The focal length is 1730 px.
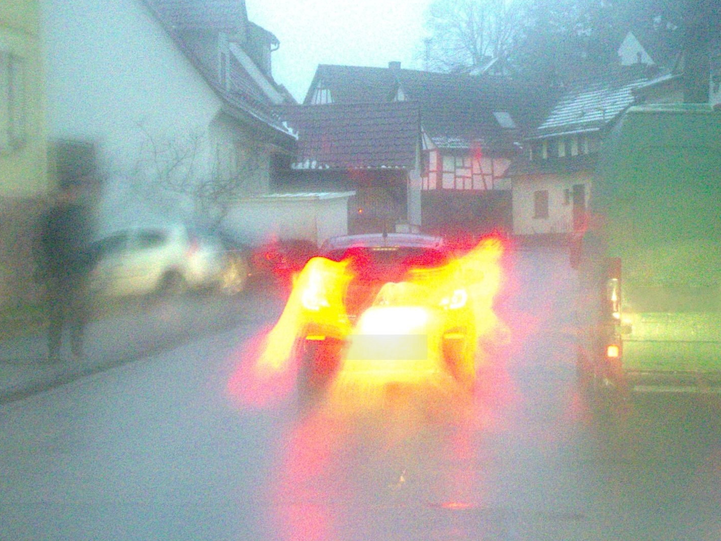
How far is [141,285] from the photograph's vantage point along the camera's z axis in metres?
34.1

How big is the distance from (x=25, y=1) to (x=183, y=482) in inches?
776

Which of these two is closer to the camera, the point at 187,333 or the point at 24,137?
the point at 187,333

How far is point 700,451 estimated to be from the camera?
12617 millimetres

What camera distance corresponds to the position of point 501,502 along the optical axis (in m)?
9.76

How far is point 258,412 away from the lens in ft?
47.0

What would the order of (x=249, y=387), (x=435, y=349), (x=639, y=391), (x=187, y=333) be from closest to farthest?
(x=639, y=391) < (x=435, y=349) < (x=249, y=387) < (x=187, y=333)

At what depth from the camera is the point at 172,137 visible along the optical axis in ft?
154

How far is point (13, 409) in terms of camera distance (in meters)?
14.5

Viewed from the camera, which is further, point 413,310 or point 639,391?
point 413,310

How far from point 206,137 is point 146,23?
350 centimetres

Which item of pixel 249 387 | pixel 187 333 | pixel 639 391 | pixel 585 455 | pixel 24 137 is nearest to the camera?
pixel 585 455

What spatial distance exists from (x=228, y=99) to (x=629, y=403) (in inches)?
1377

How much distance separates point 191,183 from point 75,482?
36.7m

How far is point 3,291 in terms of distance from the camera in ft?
90.9

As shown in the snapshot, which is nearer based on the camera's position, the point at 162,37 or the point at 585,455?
the point at 585,455

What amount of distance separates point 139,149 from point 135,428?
34.3 m

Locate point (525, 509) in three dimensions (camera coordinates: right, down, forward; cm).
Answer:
(90, 130, 950)

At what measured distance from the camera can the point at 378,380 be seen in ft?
48.2

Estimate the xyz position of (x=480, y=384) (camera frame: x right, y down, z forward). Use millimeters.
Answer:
(1019, 960, 14703)

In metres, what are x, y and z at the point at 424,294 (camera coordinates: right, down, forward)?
(0.54, 0.20, 14.71)

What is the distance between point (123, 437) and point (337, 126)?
48.0m

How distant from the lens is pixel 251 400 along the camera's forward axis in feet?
48.6
